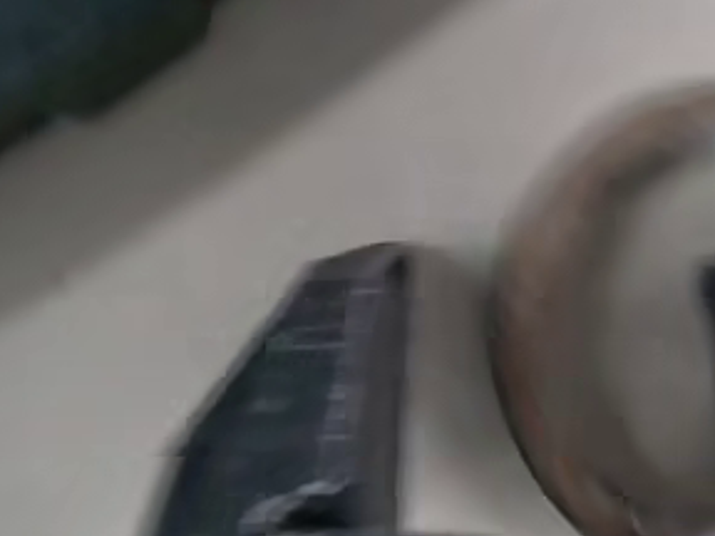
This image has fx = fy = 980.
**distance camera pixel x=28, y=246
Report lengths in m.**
0.121 meters

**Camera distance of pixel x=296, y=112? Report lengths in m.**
0.117 meters

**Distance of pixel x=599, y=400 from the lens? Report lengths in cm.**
10.8 centimeters

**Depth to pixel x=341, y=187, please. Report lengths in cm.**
11.6 centimeters

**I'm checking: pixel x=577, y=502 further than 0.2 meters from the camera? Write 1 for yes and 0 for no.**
0

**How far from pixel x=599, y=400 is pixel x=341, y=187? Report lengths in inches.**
1.5 inches

